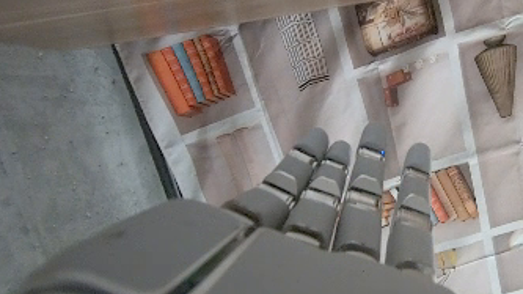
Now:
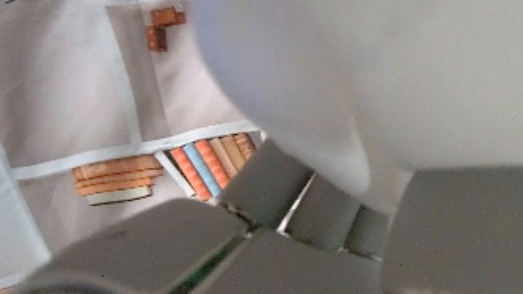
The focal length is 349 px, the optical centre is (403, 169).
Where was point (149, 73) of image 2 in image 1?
[386, 124]
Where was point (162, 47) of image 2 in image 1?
[395, 103]
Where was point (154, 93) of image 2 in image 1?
[389, 140]
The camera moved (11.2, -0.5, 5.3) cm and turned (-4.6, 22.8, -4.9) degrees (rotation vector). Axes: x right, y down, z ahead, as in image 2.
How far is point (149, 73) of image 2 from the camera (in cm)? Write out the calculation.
In image 1: (386, 124)
Lens distortion: small, but non-square pixels can throw off triangulation
Depth ≈ 53.0 cm
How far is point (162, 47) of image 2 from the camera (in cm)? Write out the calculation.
In image 1: (395, 103)
Lens distortion: small, but non-square pixels can throw off triangulation
Depth ≈ 52.4 cm
